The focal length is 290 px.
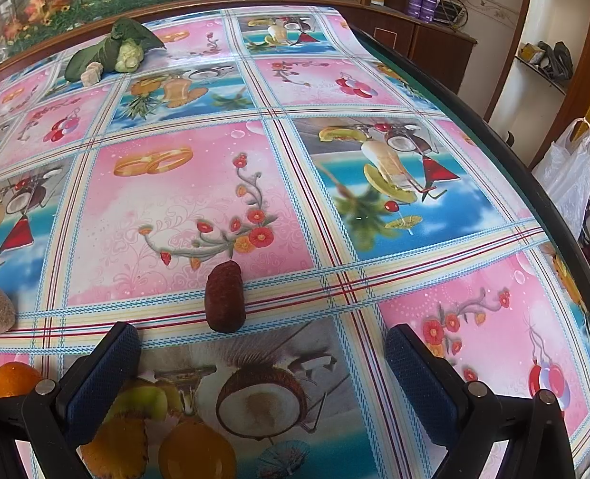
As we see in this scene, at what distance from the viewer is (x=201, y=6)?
2.634 ft

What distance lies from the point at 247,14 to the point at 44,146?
35.8cm

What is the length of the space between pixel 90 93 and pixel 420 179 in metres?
0.34

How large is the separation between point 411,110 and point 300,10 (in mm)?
299

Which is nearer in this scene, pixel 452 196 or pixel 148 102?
pixel 452 196

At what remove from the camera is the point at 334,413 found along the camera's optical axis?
0.10 meters

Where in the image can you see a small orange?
(15, 380)

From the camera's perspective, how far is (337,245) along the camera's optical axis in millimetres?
145

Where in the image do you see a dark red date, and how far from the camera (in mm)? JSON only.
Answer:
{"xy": [225, 297], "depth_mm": 107}

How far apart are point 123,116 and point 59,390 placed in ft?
0.75

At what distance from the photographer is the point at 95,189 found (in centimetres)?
15.2

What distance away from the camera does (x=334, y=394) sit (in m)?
0.10

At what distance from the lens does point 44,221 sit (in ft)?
0.44

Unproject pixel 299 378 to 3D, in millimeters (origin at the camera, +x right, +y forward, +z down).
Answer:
(3, 105, 54)

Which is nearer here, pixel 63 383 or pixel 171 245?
pixel 63 383

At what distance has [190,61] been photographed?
11.40 inches

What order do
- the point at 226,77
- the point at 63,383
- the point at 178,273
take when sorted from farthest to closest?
the point at 226,77, the point at 178,273, the point at 63,383

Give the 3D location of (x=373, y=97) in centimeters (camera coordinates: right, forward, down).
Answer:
(8.1, 25.7, -13.9)

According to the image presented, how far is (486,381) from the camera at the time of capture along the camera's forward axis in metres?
0.11
